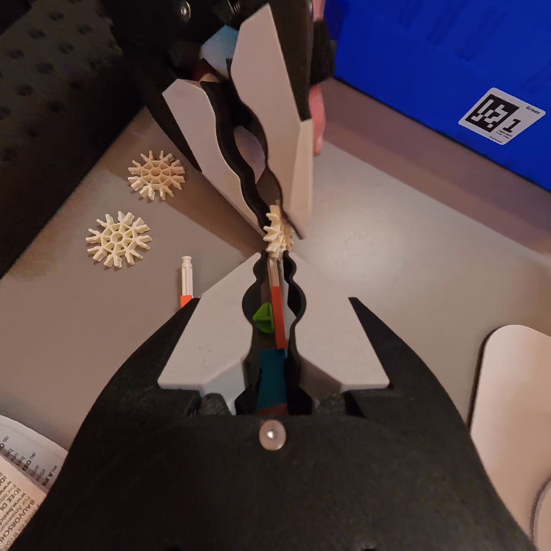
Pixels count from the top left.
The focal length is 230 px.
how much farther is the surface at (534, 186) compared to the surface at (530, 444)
About 54 mm.

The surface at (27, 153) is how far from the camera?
About 143 mm.

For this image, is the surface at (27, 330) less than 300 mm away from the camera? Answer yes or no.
Yes.

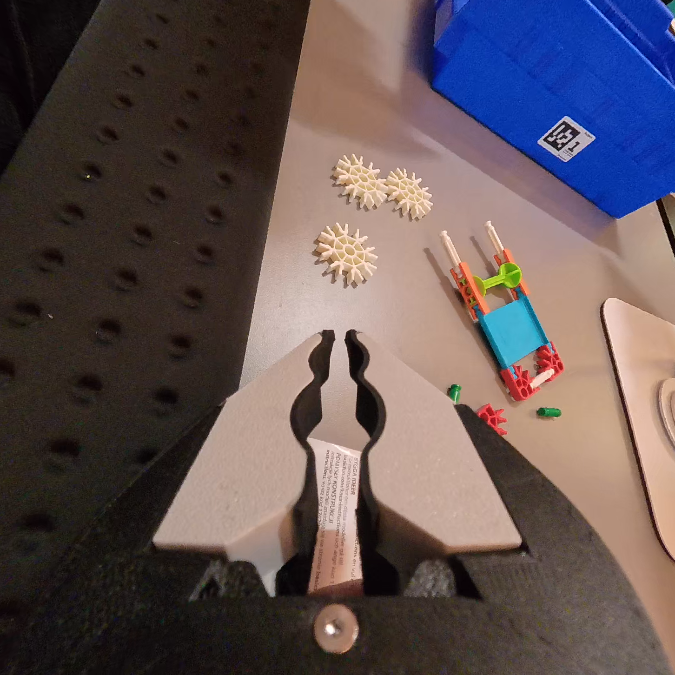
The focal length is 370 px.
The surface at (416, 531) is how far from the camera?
About 63 mm.

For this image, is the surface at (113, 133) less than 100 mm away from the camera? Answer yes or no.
No.

